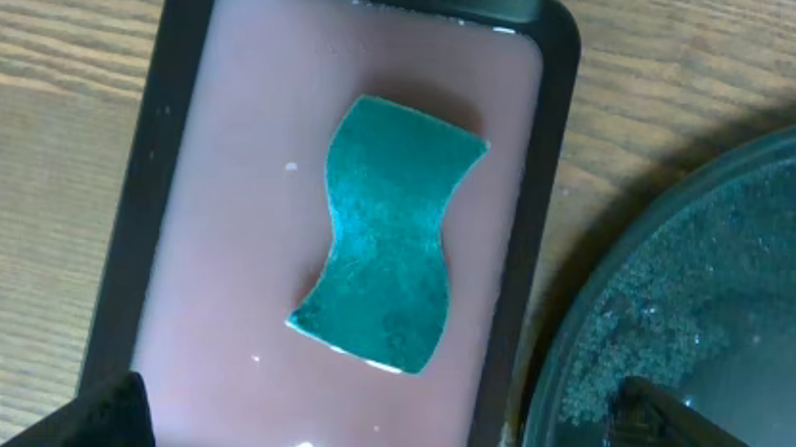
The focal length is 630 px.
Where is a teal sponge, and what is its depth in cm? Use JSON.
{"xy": [392, 233], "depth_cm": 28.4}
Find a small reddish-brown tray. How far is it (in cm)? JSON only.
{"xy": [154, 227], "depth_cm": 30.6}
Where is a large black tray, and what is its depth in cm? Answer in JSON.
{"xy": [524, 225], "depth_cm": 30.3}
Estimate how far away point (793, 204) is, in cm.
30.5
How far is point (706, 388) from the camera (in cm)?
30.2
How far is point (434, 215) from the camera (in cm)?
28.7
